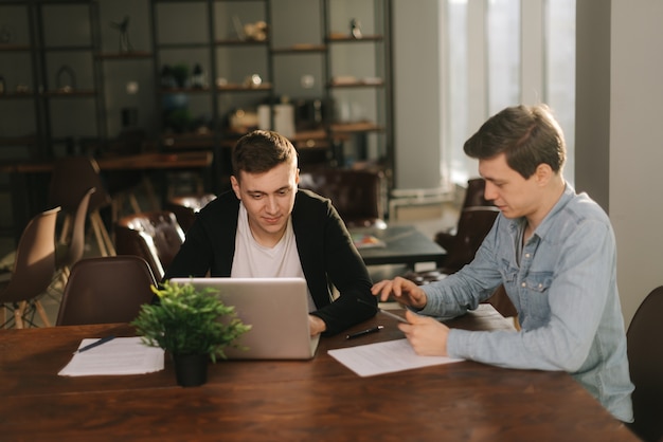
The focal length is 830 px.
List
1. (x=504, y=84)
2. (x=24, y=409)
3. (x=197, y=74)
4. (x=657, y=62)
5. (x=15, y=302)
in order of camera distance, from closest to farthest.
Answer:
(x=24, y=409) < (x=657, y=62) < (x=15, y=302) < (x=504, y=84) < (x=197, y=74)

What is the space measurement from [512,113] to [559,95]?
4928 millimetres

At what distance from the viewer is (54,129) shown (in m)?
14.1

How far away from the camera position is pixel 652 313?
2.32 meters

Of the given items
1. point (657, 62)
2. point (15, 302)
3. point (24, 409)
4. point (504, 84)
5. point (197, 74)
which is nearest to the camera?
point (24, 409)

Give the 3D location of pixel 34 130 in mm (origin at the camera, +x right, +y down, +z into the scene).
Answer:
(-4825, -1471, 13531)

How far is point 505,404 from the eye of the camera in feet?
6.14

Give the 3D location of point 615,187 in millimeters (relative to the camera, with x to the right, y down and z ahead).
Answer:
(1341, -157, 3930)

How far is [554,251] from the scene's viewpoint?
89.0 inches

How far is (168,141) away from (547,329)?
8393 millimetres

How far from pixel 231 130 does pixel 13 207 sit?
11.6 ft

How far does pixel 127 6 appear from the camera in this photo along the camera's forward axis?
549 inches

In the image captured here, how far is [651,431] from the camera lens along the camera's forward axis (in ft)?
7.26

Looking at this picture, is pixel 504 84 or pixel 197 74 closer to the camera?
pixel 504 84

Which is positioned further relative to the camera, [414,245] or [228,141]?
[228,141]

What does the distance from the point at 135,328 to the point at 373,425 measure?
109 centimetres

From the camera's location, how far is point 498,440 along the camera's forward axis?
5.56 feet

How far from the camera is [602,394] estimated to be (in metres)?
2.19

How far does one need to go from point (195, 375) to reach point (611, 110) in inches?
103

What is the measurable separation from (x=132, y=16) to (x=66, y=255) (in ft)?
30.5

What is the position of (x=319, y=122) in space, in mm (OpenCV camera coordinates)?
(-164, -1333, 11219)

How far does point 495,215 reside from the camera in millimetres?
4621

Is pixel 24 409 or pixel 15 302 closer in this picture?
pixel 24 409
